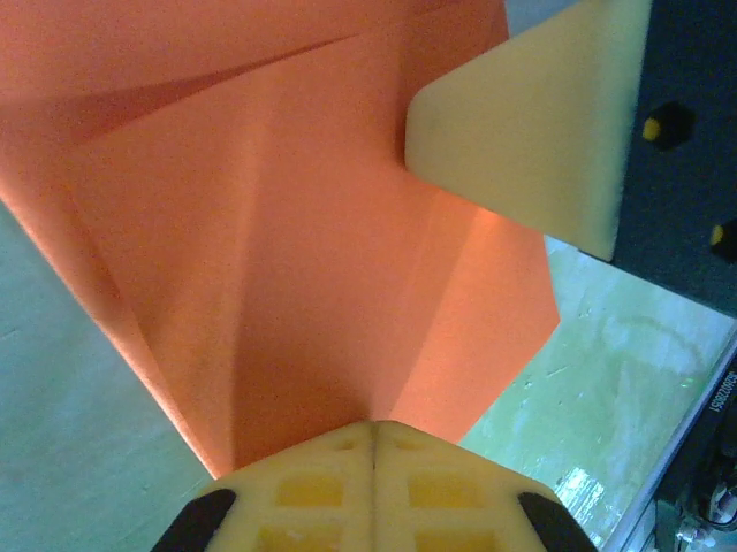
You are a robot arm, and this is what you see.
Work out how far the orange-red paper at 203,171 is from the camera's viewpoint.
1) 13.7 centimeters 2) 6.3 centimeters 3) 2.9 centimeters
2)
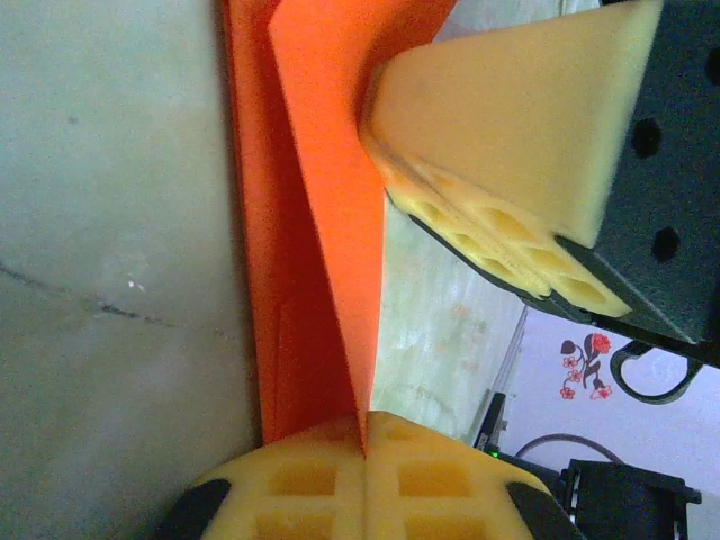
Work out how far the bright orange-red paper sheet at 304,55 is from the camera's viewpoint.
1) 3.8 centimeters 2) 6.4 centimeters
2)
